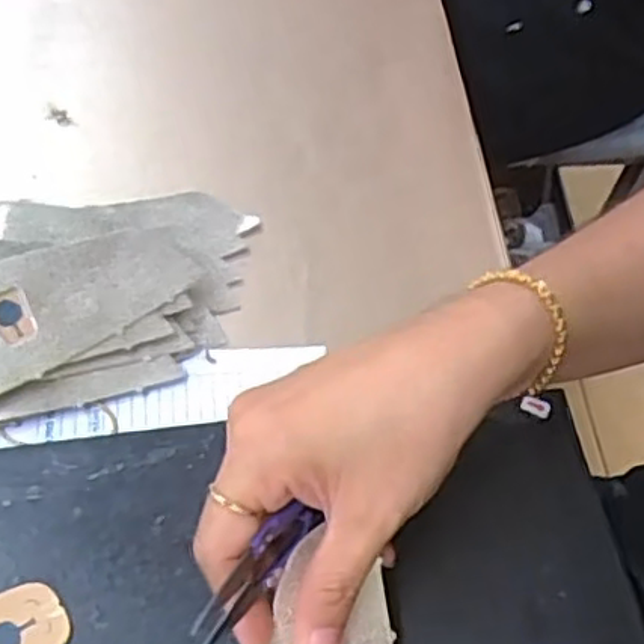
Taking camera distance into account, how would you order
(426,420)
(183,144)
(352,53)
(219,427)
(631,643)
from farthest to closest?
(352,53) > (183,144) > (219,427) > (631,643) > (426,420)

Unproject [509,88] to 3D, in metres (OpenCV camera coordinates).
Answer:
(0.146, -0.183, 0.727)

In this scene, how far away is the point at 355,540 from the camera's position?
286 millimetres

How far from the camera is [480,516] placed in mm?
348

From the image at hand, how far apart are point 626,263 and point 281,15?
0.974 feet

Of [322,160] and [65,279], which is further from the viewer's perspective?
[322,160]

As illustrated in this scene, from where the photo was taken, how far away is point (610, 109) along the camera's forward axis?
773 mm

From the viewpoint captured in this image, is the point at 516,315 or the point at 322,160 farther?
the point at 322,160

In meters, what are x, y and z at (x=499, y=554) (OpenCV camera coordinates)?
(0.068, 0.089, 0.339)

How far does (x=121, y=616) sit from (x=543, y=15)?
1.842ft

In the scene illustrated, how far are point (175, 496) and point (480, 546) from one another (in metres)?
0.12

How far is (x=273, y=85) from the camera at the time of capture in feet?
1.68

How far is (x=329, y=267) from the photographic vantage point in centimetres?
44.4

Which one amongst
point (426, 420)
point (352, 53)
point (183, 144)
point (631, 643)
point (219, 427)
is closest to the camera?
point (426, 420)

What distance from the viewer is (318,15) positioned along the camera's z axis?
0.55m

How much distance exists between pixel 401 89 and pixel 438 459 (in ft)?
0.96

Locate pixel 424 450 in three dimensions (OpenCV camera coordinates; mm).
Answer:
(33, 41, 286)

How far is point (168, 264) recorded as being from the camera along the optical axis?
397mm

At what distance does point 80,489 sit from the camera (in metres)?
0.34

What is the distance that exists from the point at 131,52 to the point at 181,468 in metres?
0.28

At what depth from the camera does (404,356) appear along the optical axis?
294 mm

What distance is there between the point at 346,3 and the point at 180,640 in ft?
1.31

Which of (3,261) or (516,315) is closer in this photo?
(516,315)
